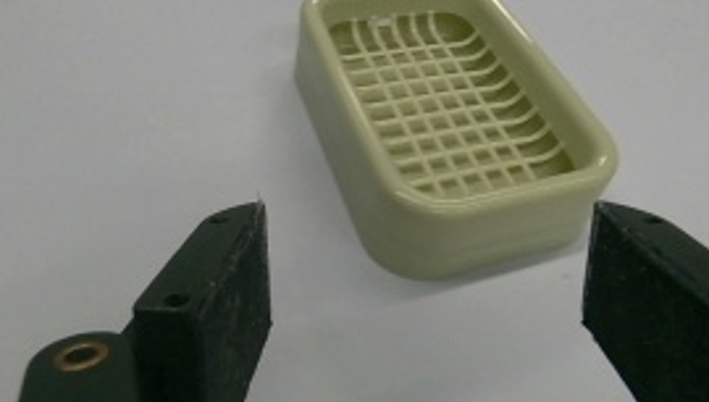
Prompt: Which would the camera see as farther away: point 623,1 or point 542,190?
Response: Point 623,1

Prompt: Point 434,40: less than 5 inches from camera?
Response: No

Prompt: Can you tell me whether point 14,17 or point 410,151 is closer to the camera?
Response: Point 410,151

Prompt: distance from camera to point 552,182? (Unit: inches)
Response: 6.9 inches

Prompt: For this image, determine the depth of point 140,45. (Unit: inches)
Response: 9.5 inches

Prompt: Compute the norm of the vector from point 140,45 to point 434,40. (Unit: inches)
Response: 4.9 inches

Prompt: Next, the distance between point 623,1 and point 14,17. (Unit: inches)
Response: 11.9 inches

